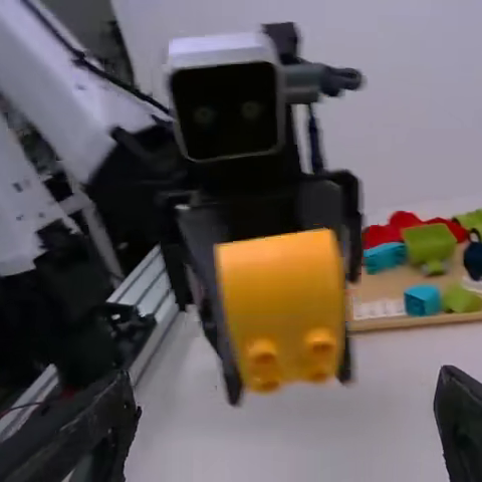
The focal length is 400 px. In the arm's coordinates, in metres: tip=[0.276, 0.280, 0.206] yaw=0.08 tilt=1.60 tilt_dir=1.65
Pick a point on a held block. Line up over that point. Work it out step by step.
Held block: pixel (284, 305)
Going straight down, the gripper lands: below the image
Error right in the image ≈ 0.003 m
Error up in the image ≈ 0.015 m
Image right, in the arm's axes = (cos(yaw), sin(yaw)) = (cos(0.08), sin(0.08)) = (0.997, 0.080)
Image up, in the arm's axes = (-sin(yaw), cos(yaw)) = (-0.080, 0.997)
Move = error right * image right + error up * image up = 0.003 * (0.997, 0.080) + 0.015 * (-0.080, 0.997) = (0.002, 0.015) m
Target = tip + move = (0.276, 0.280) + (0.002, 0.015) = (0.278, 0.295) m
Distance to move = sqrt(0.002^2 + 0.015^2) = 0.015 m
Already lined up (within 0.02 m)? 0.015 < 0.02, so yes
